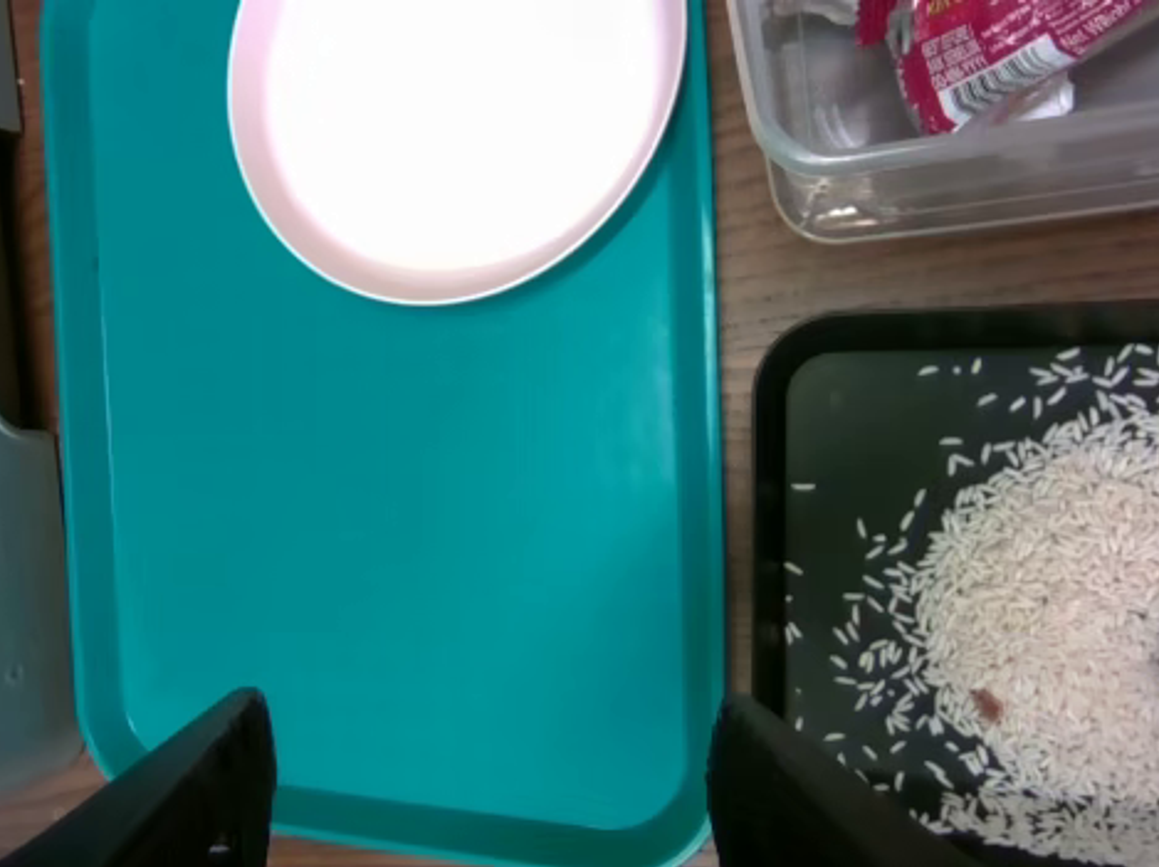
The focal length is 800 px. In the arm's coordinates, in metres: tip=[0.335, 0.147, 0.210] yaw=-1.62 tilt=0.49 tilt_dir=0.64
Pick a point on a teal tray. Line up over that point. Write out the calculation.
Teal tray: pixel (391, 492)
Spot straight below the gripper: (676, 507)
Offset right in the image ≈ -0.118 m
Offset up in the image ≈ 0.000 m
Image right, in the arm's axes = (cos(yaw), sin(yaw)) = (cos(-1.62), sin(-1.62)) = (-0.049, -0.999)
Image up, in the arm's axes = (-sin(yaw), cos(yaw)) = (0.999, -0.049)
Move = offset right × image right + offset up × image up = -0.118 × (-0.049, -0.999) + 0.000 × (0.999, -0.049) = (0.006, 0.118) m
Goal = tip + move = (0.335, 0.147) + (0.006, 0.118) = (0.341, 0.265) m
Distance to move = √(0.006² + 0.118²) = 0.118 m
Lined up already (within 0.02 m)? 0.118 ≥ 0.02, so no
